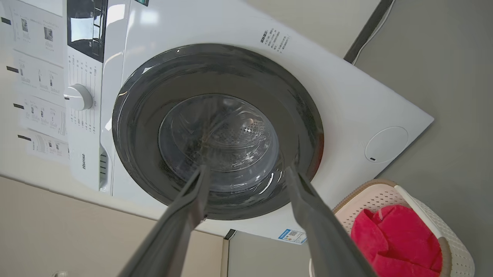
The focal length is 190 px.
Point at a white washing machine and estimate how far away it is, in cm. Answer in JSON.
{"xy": [225, 94], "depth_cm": 35.9}
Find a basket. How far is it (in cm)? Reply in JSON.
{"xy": [379, 193], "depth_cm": 38.2}
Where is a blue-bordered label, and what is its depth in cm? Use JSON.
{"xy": [293, 236], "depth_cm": 63.0}
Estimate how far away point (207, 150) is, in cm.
50.1
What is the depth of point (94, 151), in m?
0.455
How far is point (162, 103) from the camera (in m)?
0.370
